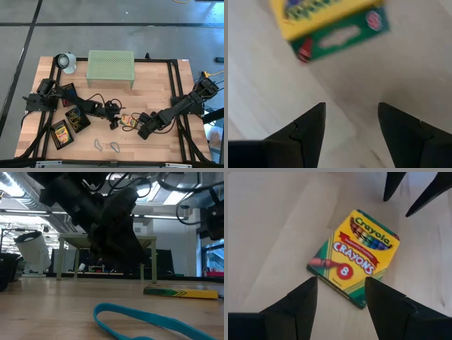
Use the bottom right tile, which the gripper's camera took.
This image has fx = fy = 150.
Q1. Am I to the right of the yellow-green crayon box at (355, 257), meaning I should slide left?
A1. No.

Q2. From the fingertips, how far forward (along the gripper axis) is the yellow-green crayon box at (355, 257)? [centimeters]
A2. ~5.4 cm.

